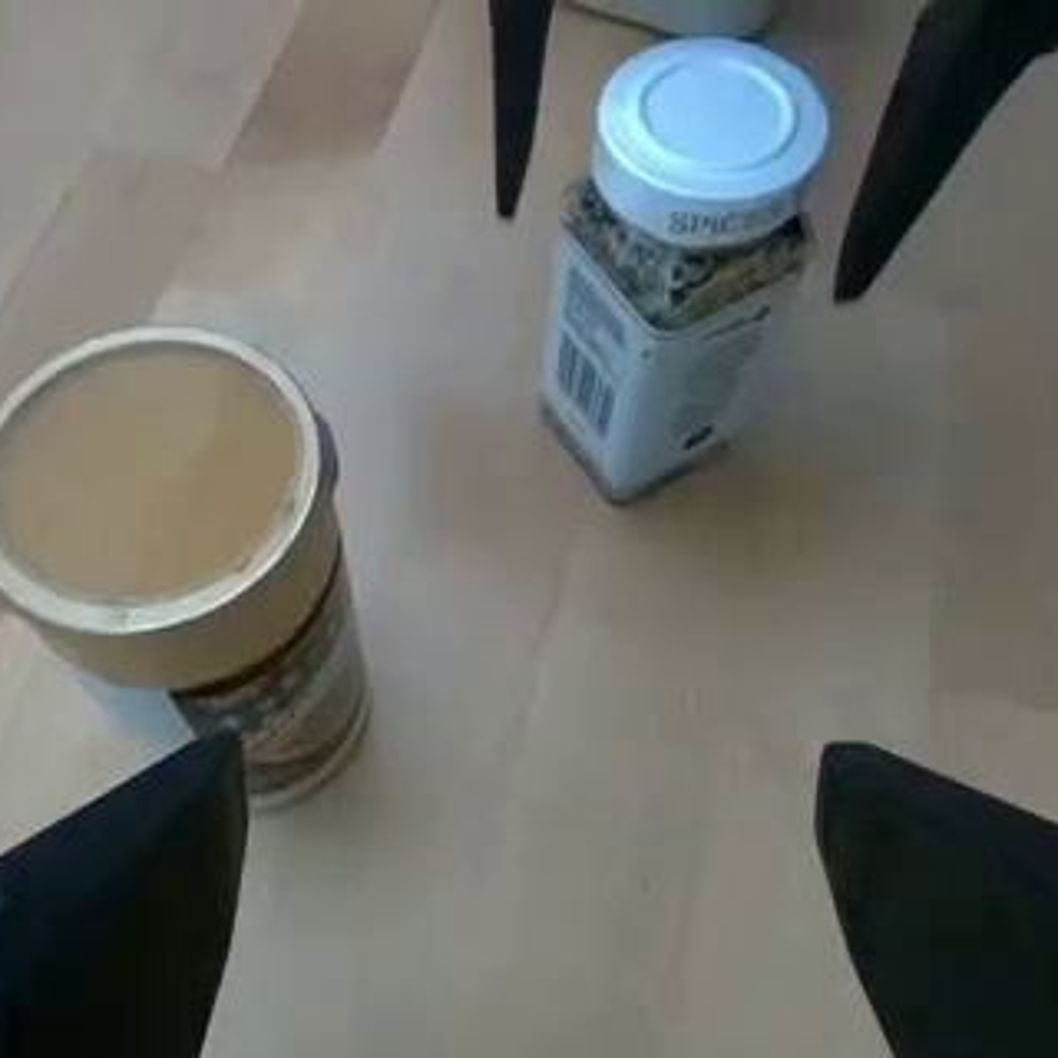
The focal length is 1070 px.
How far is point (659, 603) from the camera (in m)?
0.278
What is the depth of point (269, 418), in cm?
17.7
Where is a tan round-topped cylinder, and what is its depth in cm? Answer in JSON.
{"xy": [153, 527], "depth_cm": 17.1}
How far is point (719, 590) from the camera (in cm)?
27.9
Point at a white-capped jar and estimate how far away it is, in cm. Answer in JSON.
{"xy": [682, 249], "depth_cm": 21.1}
